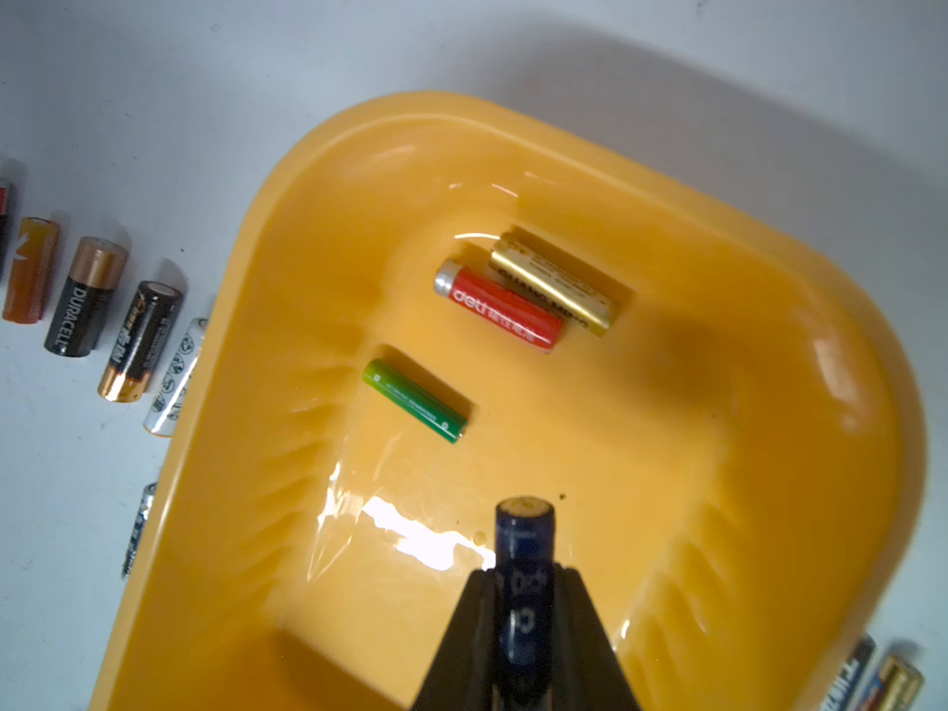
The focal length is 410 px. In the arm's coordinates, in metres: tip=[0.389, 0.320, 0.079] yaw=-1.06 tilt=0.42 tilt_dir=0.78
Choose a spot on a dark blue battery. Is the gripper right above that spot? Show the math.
Dark blue battery: at (524, 543)
Where the gripper would land: (518, 591)
Gap right in the picture ≈ 0.002 m
Gap up in the picture ≈ 0.018 m
Picture right, in the arm's axes = (cos(yaw), sin(yaw)) = (cos(-1.06), sin(-1.06)) = (0.489, -0.872)
Picture up, in the arm's axes = (-sin(yaw), cos(yaw)) = (0.872, 0.489)
Move = gap right × picture right + gap up × picture up = 0.002 × (0.489, -0.872) + 0.018 × (0.872, 0.489) = (0.017, 0.007) m
New position = tip + move = (0.389, 0.320) + (0.017, 0.007) = (0.406, 0.327) m
Distance to move = √(0.017² + 0.007²) = 0.018 m
Lined up (within 0.02 m)? 0.018 < 0.02, so yes
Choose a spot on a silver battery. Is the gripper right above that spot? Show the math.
Silver battery: at (166, 407)
Where the gripper would land: (518, 591)
Gap right in the picture ≈ -0.158 m
Gap up in the picture ≈ 0.027 m
Picture right, in the arm's axes = (cos(yaw), sin(yaw)) = (cos(-1.06), sin(-1.06)) = (0.489, -0.872)
Picture up, in the arm's axes = (-sin(yaw), cos(yaw)) = (0.872, 0.489)
Move = gap right × picture right + gap up × picture up = -0.158 × (0.489, -0.872) + 0.027 × (0.872, 0.489) = (-0.054, 0.151) m
New position = tip + move = (0.389, 0.320) + (-0.054, 0.151) = (0.335, 0.471) m
Distance to move = √((-0.054)² + 0.151²) = 0.160 m
Lined up (within 0.02 m)? 0.160 ≥ 0.02, so no
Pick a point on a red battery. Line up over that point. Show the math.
Red battery: at (459, 284)
Where the gripper would land: (518, 591)
Gap right in the picture ≈ -0.027 m
Gap up in the picture ≈ 0.072 m
Picture right, in the arm's axes = (cos(yaw), sin(yaw)) = (cos(-1.06), sin(-1.06)) = (0.489, -0.872)
Picture up, in the arm's axes = (-sin(yaw), cos(yaw)) = (0.872, 0.489)
Move = gap right × picture right + gap up × picture up = -0.027 × (0.489, -0.872) + 0.072 × (0.872, 0.489) = (0.050, 0.059) m
New position = tip + move = (0.389, 0.320) + (0.050, 0.059) = (0.439, 0.379) m
Distance to move = √(0.050² + 0.059²) = 0.077 m
Lined up already (within 0.02 m)? 0.077 ≥ 0.02, so no
